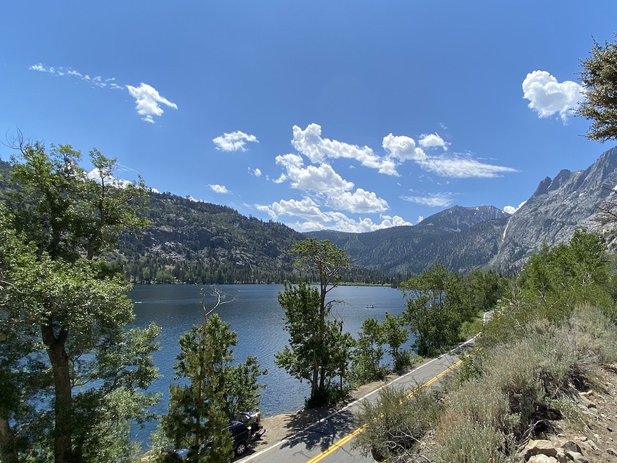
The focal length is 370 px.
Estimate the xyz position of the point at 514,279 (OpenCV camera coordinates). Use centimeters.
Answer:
(2291, 532, 3693)

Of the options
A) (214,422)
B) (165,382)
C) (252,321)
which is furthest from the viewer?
(252,321)

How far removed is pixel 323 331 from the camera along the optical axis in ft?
76.6

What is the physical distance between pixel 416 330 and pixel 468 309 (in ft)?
36.4

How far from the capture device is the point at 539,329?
10804 millimetres

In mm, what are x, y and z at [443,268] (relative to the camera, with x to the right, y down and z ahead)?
(19182, 5160, 48400)

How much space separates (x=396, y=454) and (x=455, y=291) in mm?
42339

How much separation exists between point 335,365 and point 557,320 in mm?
14625

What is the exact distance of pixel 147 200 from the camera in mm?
17968

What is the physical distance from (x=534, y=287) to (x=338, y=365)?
13.8 metres

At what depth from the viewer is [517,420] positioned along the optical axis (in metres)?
5.53

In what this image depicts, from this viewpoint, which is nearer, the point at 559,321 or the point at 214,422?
the point at 214,422

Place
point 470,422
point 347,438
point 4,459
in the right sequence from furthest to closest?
1. point 347,438
2. point 4,459
3. point 470,422

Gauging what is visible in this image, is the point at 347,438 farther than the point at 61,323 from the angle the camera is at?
Yes

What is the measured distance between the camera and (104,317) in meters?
13.9

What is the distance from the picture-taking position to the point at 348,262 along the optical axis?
24351mm

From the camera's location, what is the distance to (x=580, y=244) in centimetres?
2683

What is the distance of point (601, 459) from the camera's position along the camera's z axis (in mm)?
4965

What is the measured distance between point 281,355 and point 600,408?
19.4m

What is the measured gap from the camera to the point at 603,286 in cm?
2355

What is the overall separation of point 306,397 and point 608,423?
883 inches

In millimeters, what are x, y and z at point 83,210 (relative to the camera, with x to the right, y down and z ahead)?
(-8342, -787, 15814)

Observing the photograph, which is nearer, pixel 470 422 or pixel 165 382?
pixel 470 422
